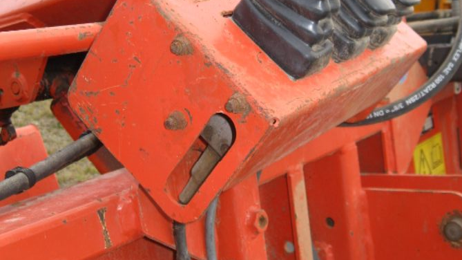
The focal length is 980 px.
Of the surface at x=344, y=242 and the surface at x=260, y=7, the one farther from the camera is the surface at x=344, y=242.
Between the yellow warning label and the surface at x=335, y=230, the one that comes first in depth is the surface at x=335, y=230.
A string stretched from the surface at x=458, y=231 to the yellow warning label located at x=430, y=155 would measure 66.2cm.
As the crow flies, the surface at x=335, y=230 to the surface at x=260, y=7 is 42.6cm.
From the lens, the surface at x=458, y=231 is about 111.4cm away.
